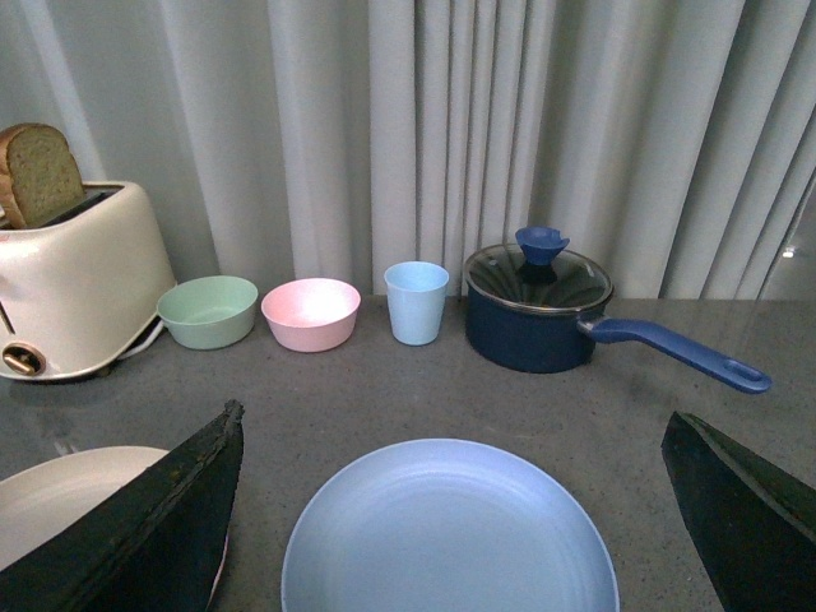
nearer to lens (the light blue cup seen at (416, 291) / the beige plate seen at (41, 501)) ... the beige plate
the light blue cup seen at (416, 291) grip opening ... 6.5 cm
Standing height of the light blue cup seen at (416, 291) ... 7.8 cm
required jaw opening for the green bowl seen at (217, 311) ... 11.0 cm
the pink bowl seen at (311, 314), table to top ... 4.2 cm
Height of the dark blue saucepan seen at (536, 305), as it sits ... 13.1 cm
